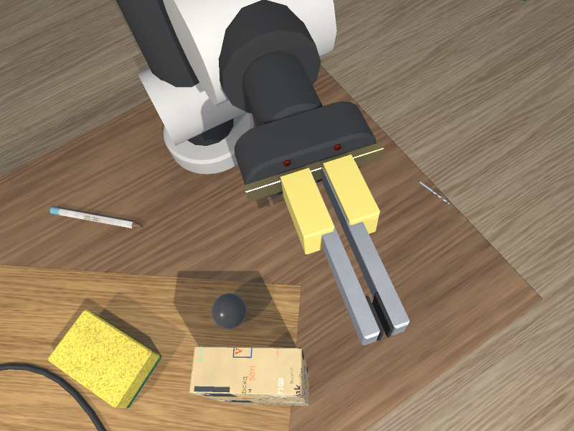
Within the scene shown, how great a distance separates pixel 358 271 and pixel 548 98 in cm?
135.8

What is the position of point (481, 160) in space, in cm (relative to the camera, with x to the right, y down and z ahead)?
(64.2, -18.2, 143.5)

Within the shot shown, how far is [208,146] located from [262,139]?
1.180 ft

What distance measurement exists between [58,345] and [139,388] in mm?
107

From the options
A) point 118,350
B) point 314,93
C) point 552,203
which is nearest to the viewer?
point 314,93

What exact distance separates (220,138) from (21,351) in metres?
0.377

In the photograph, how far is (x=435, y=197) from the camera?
596mm

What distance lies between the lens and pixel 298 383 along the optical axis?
1.110 ft

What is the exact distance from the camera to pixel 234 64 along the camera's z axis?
31.4 cm

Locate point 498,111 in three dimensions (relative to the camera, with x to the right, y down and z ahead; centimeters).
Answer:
(73.8, -36.2, 151.5)

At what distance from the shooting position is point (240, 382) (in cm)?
34.2

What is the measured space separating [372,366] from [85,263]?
1.315 ft

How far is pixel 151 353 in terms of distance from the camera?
498 mm

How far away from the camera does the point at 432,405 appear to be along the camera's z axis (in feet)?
3.697

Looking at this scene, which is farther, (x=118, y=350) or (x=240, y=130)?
(x=240, y=130)

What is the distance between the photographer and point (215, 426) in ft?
1.611

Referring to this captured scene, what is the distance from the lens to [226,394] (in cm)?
34.5

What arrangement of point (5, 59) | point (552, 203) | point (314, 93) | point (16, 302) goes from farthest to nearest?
1. point (5, 59)
2. point (552, 203)
3. point (16, 302)
4. point (314, 93)

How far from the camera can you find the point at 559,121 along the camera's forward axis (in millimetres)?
1477

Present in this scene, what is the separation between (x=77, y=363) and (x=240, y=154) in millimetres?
364

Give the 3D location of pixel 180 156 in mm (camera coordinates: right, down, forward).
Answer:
(-152, -85, 619)

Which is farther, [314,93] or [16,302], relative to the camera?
[16,302]

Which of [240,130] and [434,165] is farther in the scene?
[434,165]
